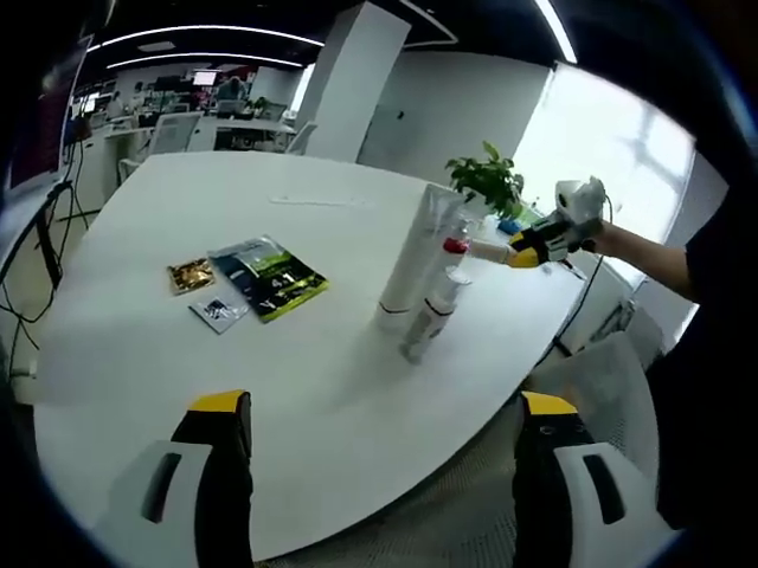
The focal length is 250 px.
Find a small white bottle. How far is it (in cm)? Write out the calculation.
Location: (438, 307)
Edge pixels: (420, 306), (447, 322)
Size in the image = √((447 - 420)² + (322 - 306)²) = 31 px
Real size ≈ 3.3 cm
Depth = focal length · real size / size in the image = 250 · 3.3 / 31 = 26.6 cm
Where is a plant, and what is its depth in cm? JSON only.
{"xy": [490, 178], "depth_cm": 93.1}
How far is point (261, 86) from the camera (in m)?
3.980
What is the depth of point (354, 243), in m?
0.483
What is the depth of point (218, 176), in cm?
54.7
